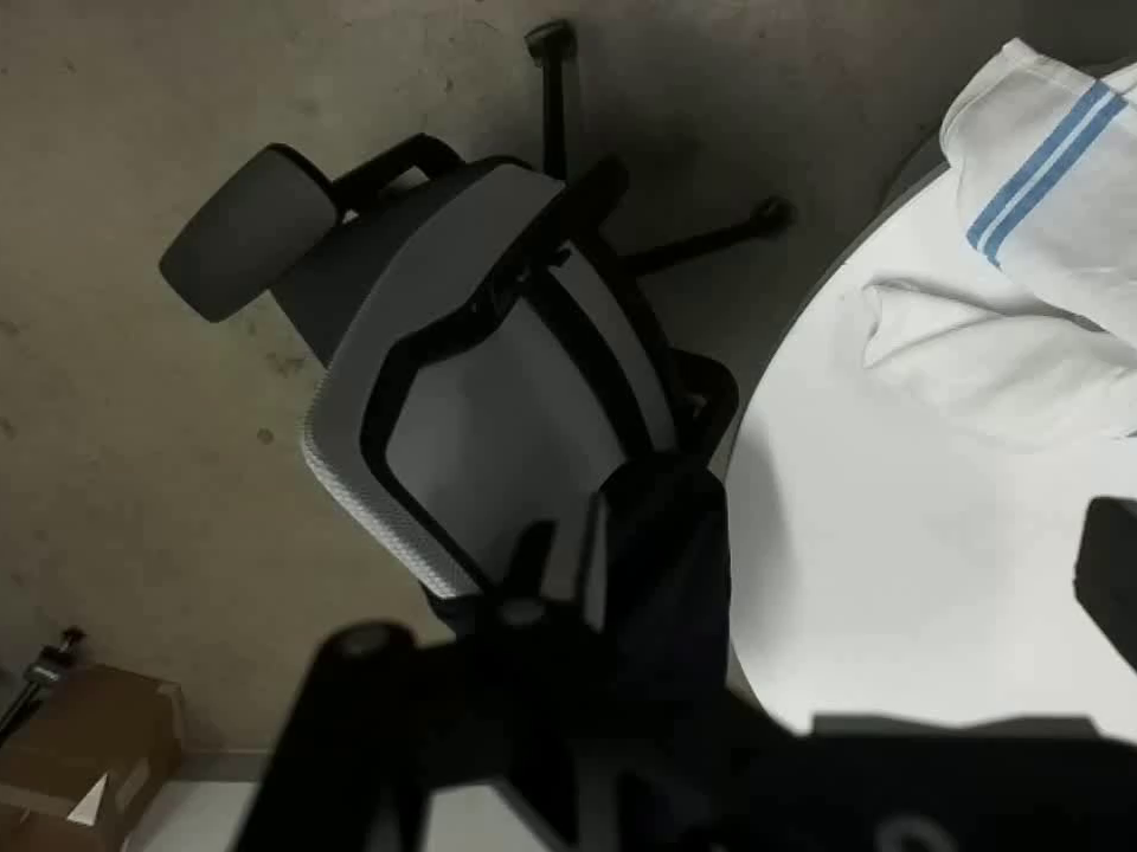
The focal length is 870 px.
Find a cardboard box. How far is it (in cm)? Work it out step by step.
Position in the image: (83, 757)
Edges: (22, 723), (147, 810)
Size in pixels = sqrt((147 - 22)**2 + (810 - 723)**2) = 152 px
Physical size ~ 41.7 cm
Distance from the camera = focal length * physical size / size in pixels = 870 * 41.7 / 152 = 238.7 cm
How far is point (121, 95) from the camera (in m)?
1.53
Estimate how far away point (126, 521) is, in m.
2.11
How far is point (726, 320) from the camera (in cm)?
156.6
